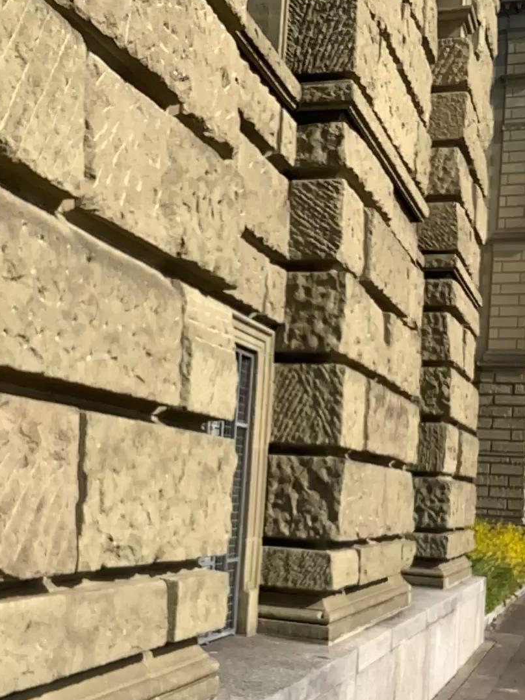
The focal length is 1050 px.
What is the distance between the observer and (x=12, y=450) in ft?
8.19

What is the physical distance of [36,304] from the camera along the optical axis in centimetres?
263

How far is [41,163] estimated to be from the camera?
272 cm

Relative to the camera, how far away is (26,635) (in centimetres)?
255

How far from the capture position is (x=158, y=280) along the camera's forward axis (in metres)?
3.42

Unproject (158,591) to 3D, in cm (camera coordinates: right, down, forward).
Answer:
(-34, 79, 338)

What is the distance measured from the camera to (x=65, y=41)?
9.26 feet

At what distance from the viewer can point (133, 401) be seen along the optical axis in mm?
3190

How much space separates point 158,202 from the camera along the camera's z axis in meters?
3.40

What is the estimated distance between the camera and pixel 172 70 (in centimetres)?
353
